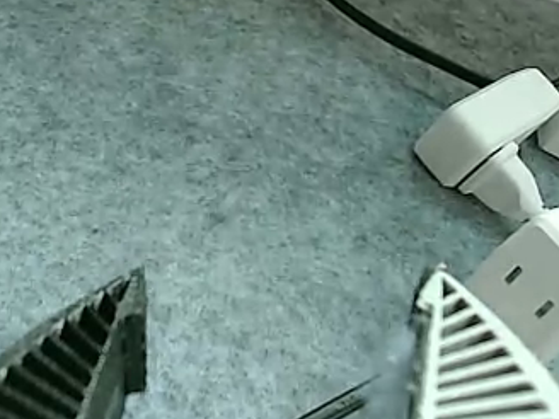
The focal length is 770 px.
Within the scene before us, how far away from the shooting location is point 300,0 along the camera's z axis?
342 mm

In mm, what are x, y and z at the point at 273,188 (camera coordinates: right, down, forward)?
(-2, -7, 265)

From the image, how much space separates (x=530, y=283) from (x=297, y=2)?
17.4 cm

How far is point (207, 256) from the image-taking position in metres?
0.238

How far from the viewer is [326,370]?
0.744 ft

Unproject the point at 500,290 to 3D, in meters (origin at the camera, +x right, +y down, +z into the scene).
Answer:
(0.062, 0.023, 0.229)

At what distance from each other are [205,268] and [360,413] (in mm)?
61

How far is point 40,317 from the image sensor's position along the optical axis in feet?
0.674

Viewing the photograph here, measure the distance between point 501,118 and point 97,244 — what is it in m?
0.149

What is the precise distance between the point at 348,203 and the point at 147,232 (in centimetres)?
7.5

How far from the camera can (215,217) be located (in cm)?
24.9

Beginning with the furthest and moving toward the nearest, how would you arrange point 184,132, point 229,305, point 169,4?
point 169,4
point 184,132
point 229,305

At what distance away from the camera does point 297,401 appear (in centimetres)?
21.7

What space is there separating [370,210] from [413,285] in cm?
3.1

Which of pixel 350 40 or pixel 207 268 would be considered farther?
pixel 350 40

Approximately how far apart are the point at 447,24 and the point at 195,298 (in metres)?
0.207

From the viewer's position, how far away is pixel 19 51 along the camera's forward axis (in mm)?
266

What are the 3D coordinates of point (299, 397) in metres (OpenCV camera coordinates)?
(0.005, 0.052, 0.218)

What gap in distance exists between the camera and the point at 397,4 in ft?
1.198

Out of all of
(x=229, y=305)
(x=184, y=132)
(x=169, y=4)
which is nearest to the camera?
(x=229, y=305)

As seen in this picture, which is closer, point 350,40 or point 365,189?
point 365,189

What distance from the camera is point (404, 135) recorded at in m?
0.306

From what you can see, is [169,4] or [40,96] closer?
[40,96]
